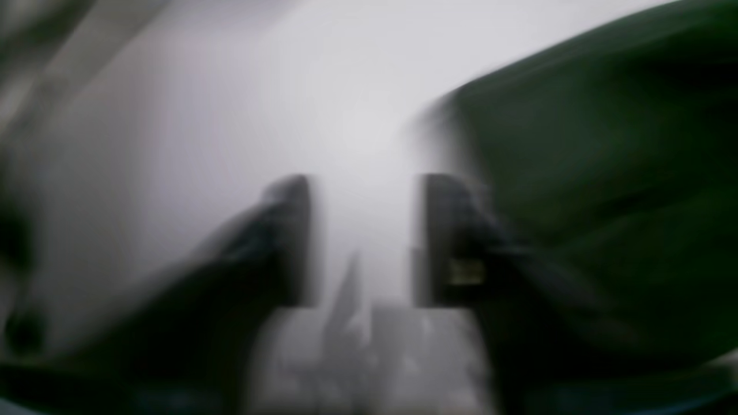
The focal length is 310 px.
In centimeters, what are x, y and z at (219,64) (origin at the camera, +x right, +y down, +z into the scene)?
(-13.7, -13.0, 27.7)

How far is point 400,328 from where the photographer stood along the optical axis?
22.0cm

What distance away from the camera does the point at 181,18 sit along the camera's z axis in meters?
0.292

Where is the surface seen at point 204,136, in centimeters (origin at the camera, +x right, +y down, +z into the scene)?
(-15.5, -6.8, 28.5)

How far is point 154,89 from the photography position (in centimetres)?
30.6

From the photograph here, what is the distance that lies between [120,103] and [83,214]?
0.448ft

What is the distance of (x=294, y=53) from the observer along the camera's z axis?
249 mm

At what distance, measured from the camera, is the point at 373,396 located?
233mm

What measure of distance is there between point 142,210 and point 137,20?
192 millimetres

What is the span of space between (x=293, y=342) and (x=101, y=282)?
25.4 cm

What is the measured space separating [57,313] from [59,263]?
0.062 m

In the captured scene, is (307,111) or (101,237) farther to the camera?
(101,237)

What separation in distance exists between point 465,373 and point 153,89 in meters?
0.372

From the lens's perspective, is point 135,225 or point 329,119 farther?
point 135,225

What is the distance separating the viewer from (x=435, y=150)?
0.675 ft

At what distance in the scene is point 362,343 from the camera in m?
0.232

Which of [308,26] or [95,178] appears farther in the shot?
[95,178]

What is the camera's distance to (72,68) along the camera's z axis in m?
0.356

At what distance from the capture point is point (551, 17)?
0.604ft

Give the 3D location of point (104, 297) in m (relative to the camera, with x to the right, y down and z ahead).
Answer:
(-0.299, 0.096, 0.343)

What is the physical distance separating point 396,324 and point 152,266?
0.256m
